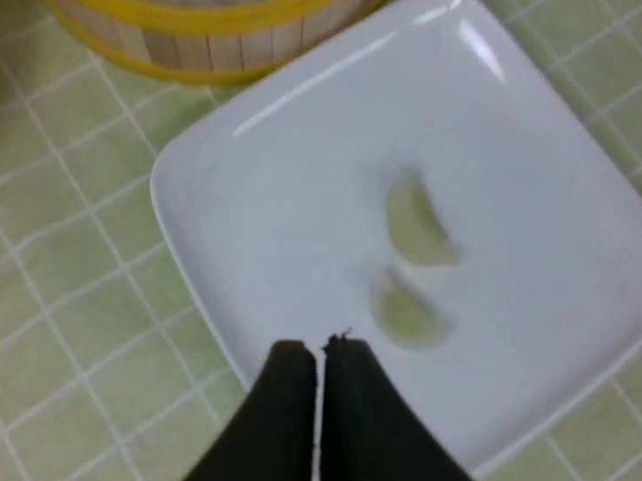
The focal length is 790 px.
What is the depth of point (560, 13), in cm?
50.6
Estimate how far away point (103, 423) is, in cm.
42.0
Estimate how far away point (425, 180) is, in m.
0.465
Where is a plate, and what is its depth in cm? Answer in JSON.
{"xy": [421, 94], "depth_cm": 48.2}
